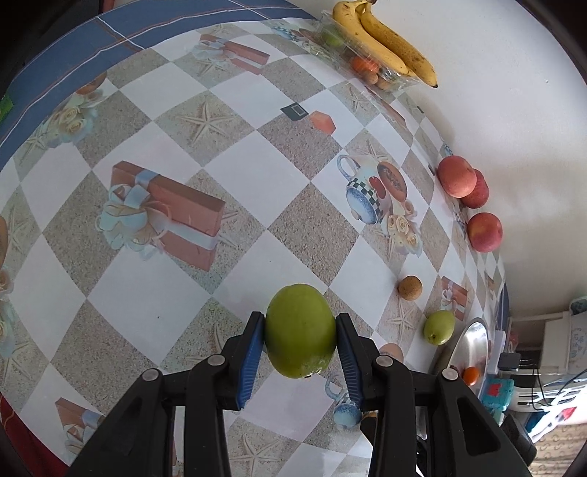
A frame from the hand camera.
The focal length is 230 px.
**Question:** For a two-finger grasp, how wide is the green fruit, in centimetres? Answer in a sentence.
**Answer:** My estimate is 3.4 centimeters.

**Question:** What distance is there between the checkered tablecloth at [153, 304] and the green fruit at [301, 330], in centimetres? Tell me briefly.
**Answer:** Roughly 9.4 centimeters in a straight line.

